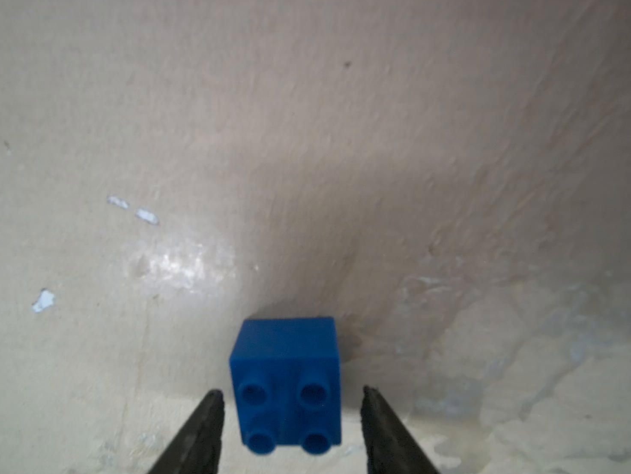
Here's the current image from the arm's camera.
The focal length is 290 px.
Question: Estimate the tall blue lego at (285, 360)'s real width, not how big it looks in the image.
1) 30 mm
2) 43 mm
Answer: 1) 30 mm

